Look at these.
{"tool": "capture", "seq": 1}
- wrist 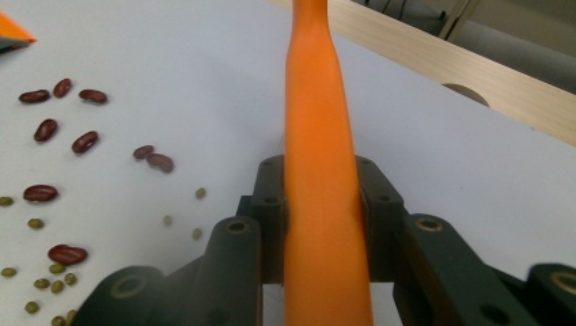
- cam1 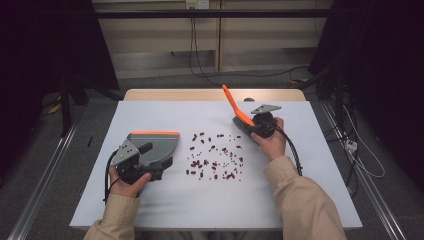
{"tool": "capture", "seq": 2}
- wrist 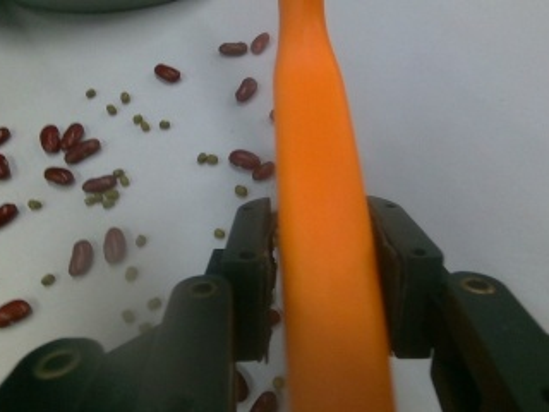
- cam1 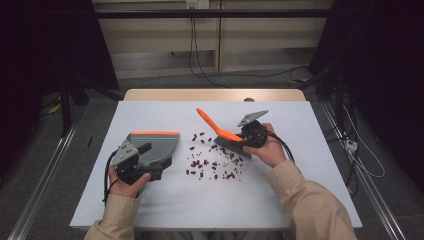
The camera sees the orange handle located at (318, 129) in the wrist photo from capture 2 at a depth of 7.8 cm.
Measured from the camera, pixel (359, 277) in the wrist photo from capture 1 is 7.0 cm away.
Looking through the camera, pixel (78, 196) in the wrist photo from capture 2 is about 17.3 cm away.
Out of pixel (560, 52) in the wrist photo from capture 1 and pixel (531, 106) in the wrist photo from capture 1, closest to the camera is pixel (531, 106) in the wrist photo from capture 1.
